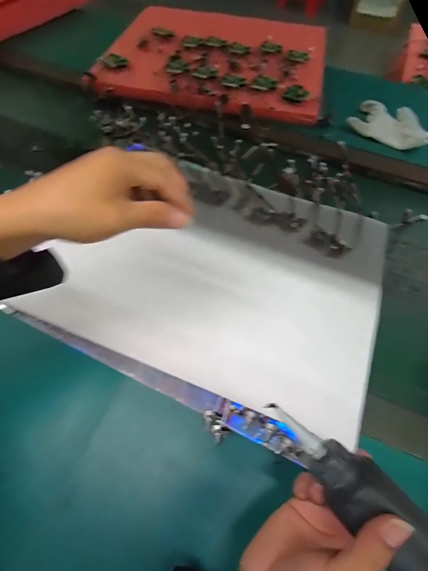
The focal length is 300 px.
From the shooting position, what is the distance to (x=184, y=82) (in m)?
0.643

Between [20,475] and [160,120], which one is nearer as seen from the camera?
[20,475]

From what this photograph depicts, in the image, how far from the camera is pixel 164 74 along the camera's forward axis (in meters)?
0.653

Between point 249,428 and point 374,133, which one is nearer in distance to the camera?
point 249,428

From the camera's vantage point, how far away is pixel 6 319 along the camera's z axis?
1.321 feet

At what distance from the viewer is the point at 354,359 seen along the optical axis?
1.190 feet

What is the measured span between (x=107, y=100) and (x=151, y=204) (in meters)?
0.539

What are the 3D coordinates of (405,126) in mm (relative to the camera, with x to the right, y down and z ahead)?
(374, -312, 596)

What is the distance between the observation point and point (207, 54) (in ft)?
2.265

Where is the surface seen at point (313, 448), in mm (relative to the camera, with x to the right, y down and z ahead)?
(72, 118, 217)

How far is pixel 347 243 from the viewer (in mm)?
440

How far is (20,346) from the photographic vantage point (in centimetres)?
39.5

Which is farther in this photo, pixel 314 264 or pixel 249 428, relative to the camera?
pixel 314 264

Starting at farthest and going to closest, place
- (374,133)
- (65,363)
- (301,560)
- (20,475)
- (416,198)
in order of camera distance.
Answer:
(374,133) → (416,198) → (65,363) → (20,475) → (301,560)

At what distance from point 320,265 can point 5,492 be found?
0.460 meters

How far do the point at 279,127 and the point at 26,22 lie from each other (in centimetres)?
78.9

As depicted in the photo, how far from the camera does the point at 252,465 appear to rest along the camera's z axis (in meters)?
0.326

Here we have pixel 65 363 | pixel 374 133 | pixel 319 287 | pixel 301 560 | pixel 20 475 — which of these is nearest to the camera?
pixel 301 560

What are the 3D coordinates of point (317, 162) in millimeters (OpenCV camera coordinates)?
(198, -235, 582)

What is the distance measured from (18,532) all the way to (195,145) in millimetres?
616

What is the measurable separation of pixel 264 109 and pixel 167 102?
0.198 metres

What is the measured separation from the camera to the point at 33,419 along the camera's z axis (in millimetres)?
354

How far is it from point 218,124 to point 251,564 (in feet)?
2.169
